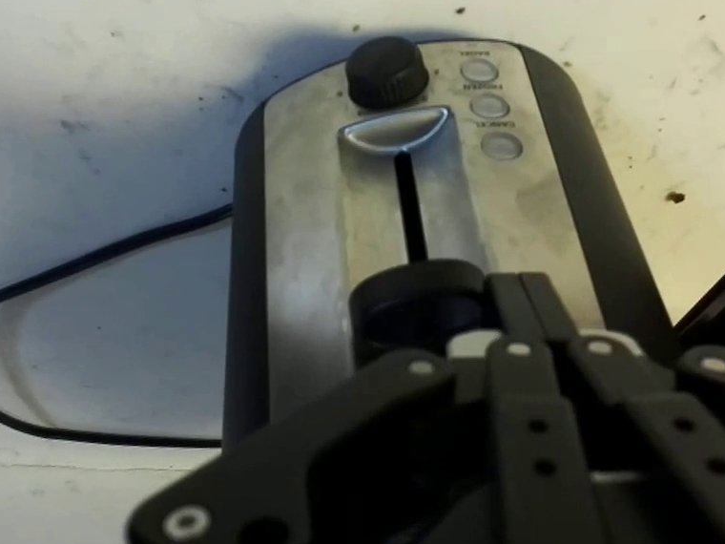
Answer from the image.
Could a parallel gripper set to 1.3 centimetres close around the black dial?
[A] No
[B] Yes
A
